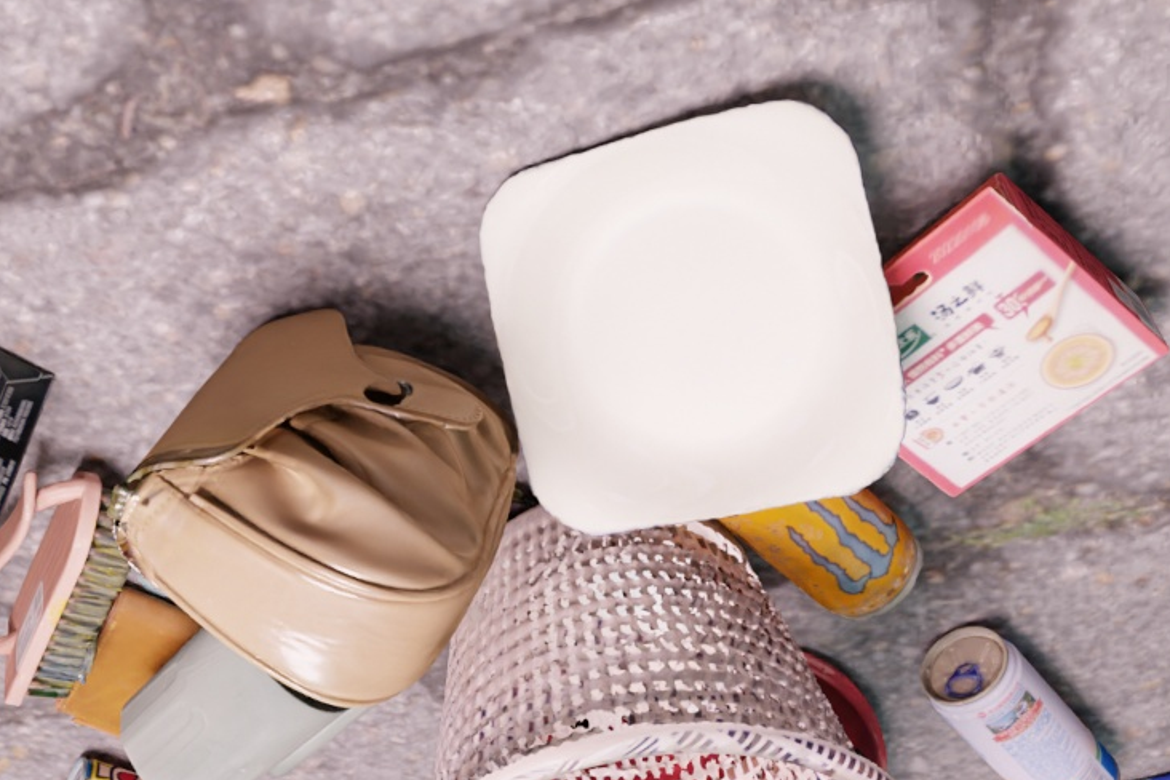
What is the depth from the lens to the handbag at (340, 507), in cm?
61.8
